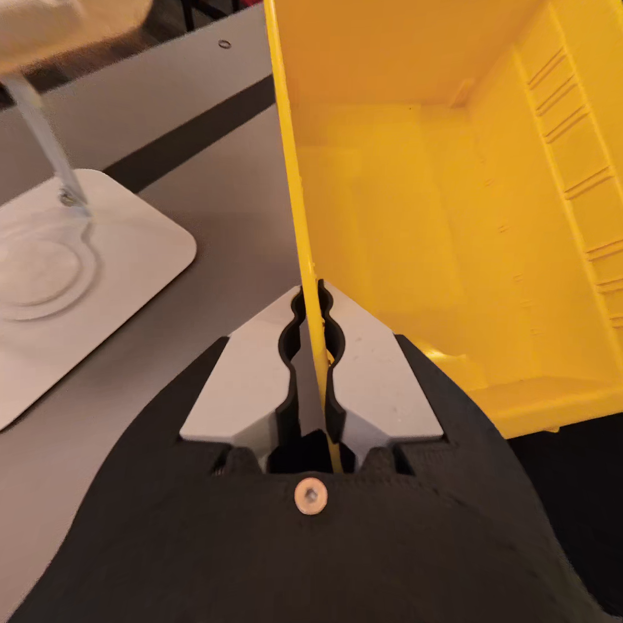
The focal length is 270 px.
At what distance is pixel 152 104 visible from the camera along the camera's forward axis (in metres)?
0.341

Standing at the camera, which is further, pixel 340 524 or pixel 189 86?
pixel 189 86

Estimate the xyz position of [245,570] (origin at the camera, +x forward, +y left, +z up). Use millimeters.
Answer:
(41, 10, -40)

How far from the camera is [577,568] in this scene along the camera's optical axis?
200 millimetres

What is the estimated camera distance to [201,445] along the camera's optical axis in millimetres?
62

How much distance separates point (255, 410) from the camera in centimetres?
6.9

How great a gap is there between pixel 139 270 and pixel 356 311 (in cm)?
23.1

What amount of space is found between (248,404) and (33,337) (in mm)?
249

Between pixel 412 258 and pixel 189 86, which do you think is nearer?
pixel 412 258

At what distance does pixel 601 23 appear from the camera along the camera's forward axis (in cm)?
16.2

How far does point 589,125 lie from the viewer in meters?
0.170

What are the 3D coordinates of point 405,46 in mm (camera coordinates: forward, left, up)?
(202, -72, 202)

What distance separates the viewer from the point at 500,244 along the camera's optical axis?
231mm

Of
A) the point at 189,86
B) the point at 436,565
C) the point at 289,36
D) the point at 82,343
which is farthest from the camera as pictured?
the point at 189,86

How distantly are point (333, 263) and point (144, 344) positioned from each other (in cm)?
17.5

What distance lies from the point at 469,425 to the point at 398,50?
0.879 ft

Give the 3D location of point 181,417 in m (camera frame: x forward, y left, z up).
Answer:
(0.067, 0.033, -0.027)

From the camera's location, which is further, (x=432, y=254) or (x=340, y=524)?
(x=432, y=254)

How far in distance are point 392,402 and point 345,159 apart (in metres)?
0.218

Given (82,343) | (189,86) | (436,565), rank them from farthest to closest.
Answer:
(189,86) → (82,343) → (436,565)

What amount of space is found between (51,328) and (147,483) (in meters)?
0.242

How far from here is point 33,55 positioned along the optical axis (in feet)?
0.405

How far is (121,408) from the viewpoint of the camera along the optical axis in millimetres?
208
